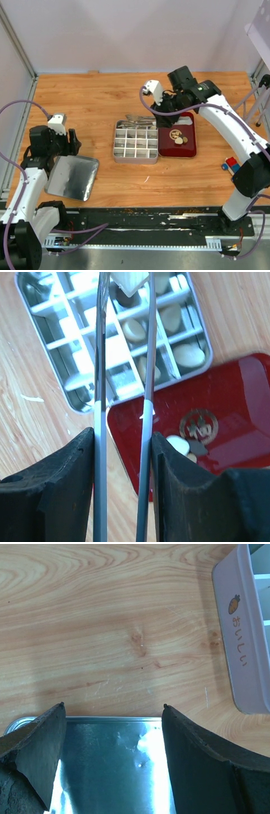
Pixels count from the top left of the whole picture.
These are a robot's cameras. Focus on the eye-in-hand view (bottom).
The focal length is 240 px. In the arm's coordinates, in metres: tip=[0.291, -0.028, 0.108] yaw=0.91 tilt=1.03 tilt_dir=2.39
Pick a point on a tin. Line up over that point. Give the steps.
Tin: pixel (244, 657)
Going straight down, the gripper lands at: (99, 710)
Error right in the picture ≈ 0.145 m
Error up in the picture ≈ 0.056 m
Picture right, in the arm's axes = (cos(yaw), sin(yaw)) = (cos(0.91), sin(0.91)) = (0.614, 0.790)
Picture up, in the arm's axes = (-sin(yaw), cos(yaw)) = (-0.790, 0.614)
Move = error right × picture right + error up × picture up = 0.145 × (0.614, 0.790) + 0.056 × (-0.790, 0.614) = (0.045, 0.149) m
Goal = tip + move = (0.291, -0.028) + (0.045, 0.149) = (0.336, 0.121) m
Distance to move = √(0.045² + 0.149²) = 0.156 m
Lined up to begin with (within 0.02 m)? 0.156 ≥ 0.02, so no
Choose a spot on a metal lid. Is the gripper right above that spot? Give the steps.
Metal lid: pixel (115, 763)
Going straight down, the gripper lands at: (99, 710)
Error right in the picture ≈ 0.016 m
Error up in the picture ≈ -0.052 m
Picture right, in the arm's axes = (cos(yaw), sin(yaw)) = (cos(0.91), sin(0.91)) = (0.614, 0.790)
Picture up, in the arm's axes = (-sin(yaw), cos(yaw)) = (-0.790, 0.614)
Move = error right × picture right + error up × picture up = 0.016 × (0.614, 0.790) + (-0.052) × (-0.790, 0.614) = (0.051, -0.019) m
Goal = tip + move = (0.291, -0.028) + (0.051, -0.019) = (0.342, -0.047) m
Distance to move = √(0.051² + (-0.019)²) = 0.054 m
Lined up (within 0.02 m)? 0.054 ≥ 0.02, so no
